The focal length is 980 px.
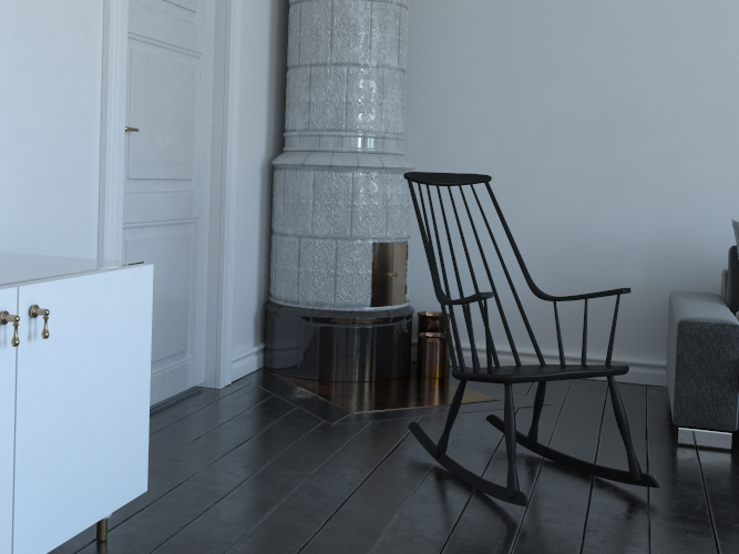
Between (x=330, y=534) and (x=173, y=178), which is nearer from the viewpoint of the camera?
(x=330, y=534)

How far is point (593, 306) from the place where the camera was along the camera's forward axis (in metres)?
5.00

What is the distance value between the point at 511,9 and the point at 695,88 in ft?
3.19

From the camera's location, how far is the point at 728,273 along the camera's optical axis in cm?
450

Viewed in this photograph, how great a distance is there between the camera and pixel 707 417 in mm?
3800

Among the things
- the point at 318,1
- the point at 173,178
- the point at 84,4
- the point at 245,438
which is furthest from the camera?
the point at 318,1

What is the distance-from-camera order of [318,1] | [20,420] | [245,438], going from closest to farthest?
[20,420] → [245,438] → [318,1]

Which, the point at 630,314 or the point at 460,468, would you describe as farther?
the point at 630,314

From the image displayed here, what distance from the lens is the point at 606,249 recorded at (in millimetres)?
4963

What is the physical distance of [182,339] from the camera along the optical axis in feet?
13.7

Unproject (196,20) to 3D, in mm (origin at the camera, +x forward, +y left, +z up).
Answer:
(4094, 742, 1103)

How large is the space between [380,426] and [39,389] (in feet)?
6.53

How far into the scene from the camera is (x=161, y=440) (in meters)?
3.54

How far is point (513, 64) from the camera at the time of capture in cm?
499

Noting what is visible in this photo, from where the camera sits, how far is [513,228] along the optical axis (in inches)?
200

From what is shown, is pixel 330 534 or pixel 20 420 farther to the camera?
pixel 330 534

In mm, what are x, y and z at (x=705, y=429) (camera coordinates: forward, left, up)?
(3826, -1253, -565)

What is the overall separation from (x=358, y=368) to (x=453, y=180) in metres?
1.29

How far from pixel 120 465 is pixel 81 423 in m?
0.24

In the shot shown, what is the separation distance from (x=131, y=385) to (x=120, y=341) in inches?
5.4

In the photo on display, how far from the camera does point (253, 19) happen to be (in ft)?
14.9

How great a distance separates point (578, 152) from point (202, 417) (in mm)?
2334

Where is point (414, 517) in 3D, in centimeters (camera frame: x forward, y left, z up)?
(290, -13, -69)
